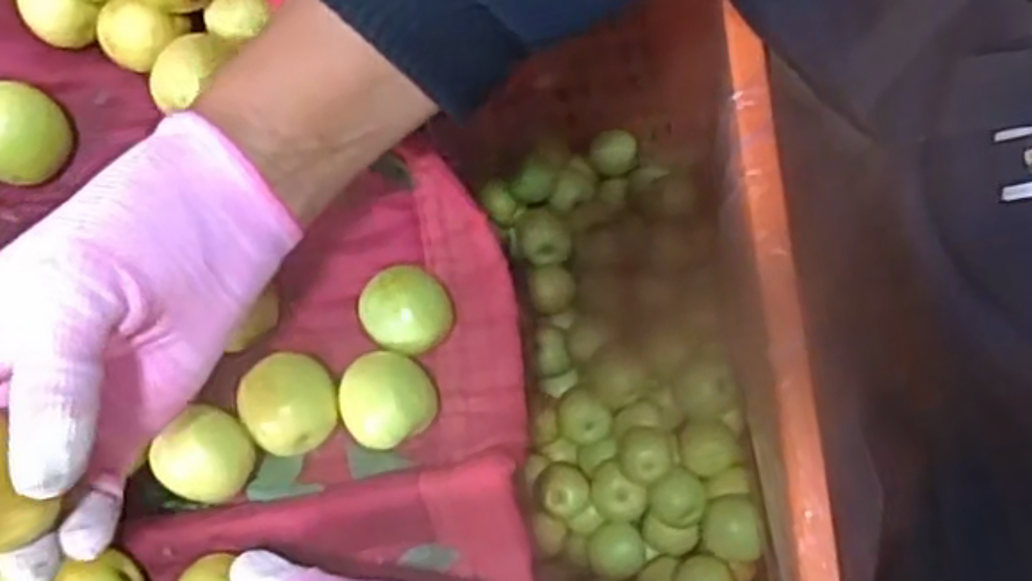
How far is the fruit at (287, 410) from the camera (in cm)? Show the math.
Endpoints: (287, 351), (287, 458)
Real size ≈ 4.5 cm
Apparent size = 458 − 351 = 107 px
Focal length ≈ 1010 px
Depth = focal length × real size / apparent size = 1010 × 4.5 / 107 = 42.5 cm
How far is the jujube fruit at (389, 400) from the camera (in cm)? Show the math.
Endpoints: (338, 399), (439, 399)
Real size ≈ 4.3 cm
Apparent size = 439 − 338 = 101 px
Depth = focal length × real size / apparent size = 1010 × 4.3 / 101 = 43.0 cm
